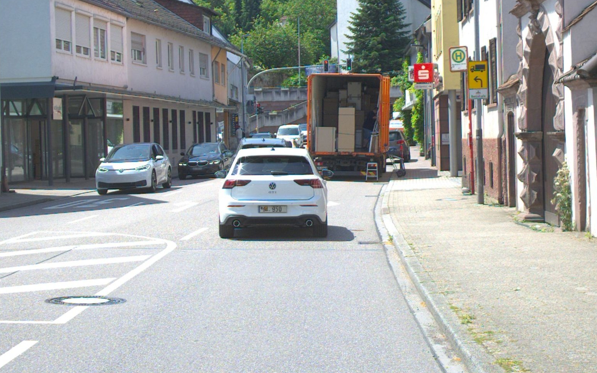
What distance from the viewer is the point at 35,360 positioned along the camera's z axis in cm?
939

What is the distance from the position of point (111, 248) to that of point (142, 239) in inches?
63.8

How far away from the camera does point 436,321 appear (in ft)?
37.8

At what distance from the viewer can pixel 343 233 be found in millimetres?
22270

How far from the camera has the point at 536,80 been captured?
25405 millimetres

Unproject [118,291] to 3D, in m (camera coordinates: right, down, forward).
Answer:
(-1.86, 1.08, 13.66)

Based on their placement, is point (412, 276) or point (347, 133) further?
point (347, 133)

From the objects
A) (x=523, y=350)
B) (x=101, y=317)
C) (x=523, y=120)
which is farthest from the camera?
(x=523, y=120)

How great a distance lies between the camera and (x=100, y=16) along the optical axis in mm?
50945

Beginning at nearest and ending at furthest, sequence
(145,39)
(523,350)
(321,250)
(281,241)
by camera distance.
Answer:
1. (523,350)
2. (321,250)
3. (281,241)
4. (145,39)

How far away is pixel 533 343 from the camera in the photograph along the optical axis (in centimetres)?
956

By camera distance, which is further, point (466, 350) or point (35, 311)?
point (35, 311)

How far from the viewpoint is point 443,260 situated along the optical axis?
1610 cm

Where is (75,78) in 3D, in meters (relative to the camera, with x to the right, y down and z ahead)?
(-8.06, -3.86, 47.63)

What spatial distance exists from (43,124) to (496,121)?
22.4m

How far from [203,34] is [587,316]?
191ft

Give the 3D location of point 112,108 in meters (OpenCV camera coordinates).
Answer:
(-7.96, -3.31, 56.43)

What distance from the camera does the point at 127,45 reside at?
179 ft

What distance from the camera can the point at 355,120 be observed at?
4841 centimetres

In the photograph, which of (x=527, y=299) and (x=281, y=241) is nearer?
(x=527, y=299)

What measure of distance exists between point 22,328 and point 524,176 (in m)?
18.6

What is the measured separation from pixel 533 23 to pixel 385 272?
11.1 m

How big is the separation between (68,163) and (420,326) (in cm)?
4386
